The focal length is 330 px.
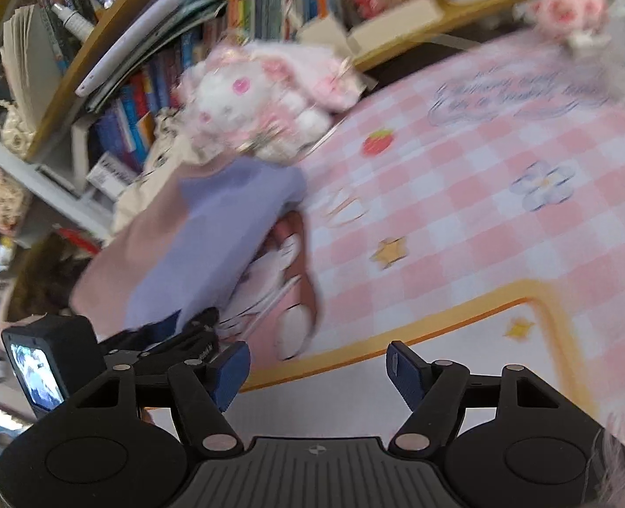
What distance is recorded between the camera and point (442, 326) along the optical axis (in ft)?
0.60

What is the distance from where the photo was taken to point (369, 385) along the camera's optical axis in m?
0.19

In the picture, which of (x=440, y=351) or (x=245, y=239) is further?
(x=245, y=239)

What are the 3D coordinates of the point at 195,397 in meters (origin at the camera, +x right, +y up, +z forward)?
(-0.029, -0.035, 0.071)

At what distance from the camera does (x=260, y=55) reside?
314 mm

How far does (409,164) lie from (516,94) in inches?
5.18

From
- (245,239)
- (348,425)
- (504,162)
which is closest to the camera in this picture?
(348,425)

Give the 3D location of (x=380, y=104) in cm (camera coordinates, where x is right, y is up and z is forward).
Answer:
(7.9, 17.7, 35.2)

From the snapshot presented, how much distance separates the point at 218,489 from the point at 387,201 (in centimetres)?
25.0

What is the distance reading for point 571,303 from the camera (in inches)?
5.40

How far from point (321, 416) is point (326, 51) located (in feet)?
1.25

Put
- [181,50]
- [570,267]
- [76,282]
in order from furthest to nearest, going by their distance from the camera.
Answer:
[76,282] → [181,50] → [570,267]

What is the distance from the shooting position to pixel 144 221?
43.6 centimetres

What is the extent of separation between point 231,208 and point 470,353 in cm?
29.8

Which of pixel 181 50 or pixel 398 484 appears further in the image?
pixel 181 50

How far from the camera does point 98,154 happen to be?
1.772 feet

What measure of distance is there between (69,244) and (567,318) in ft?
3.31

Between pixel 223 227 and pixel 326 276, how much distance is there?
0.510 feet

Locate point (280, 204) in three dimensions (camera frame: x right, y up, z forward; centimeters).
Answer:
(-3.1, 4.7, 31.2)

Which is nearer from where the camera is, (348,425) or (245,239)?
(348,425)

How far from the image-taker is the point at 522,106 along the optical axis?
8.85 inches

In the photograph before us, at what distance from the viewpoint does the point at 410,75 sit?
0.36 meters

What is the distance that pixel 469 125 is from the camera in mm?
252
